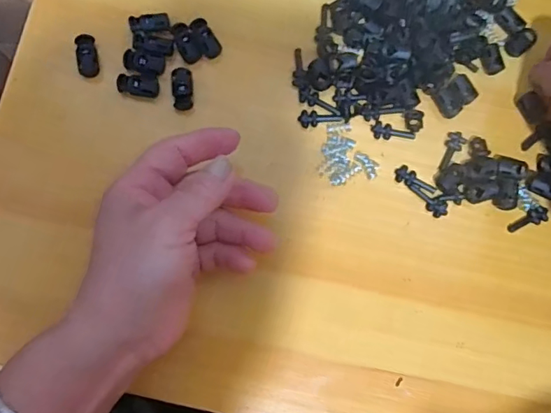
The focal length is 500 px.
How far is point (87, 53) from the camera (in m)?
0.337
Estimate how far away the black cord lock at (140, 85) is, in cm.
33.8
